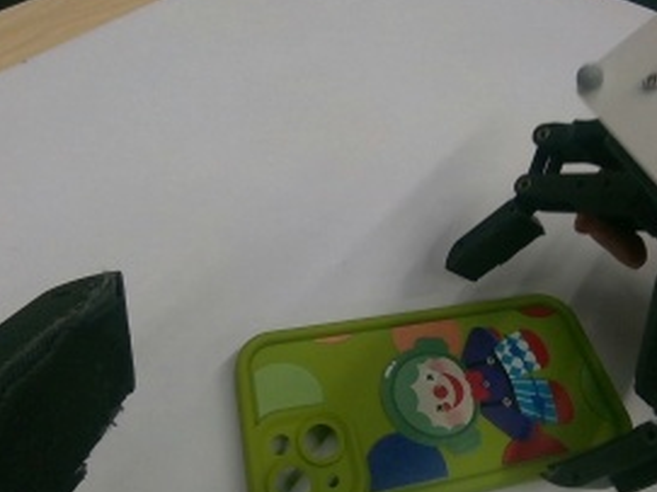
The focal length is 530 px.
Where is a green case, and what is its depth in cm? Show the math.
Pixel: (418, 408)
Edge pixels: (242, 443), (599, 363)
Size in the image = √((599 - 242)² + (443 - 363)²) = 366 px
Real size ≈ 15.1 cm
Distance from the camera = focal length × real size / size in the image = 530 × 15.1 / 366 = 21.9 cm
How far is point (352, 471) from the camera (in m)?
0.188
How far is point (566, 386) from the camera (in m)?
0.216
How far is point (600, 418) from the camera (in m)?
0.210
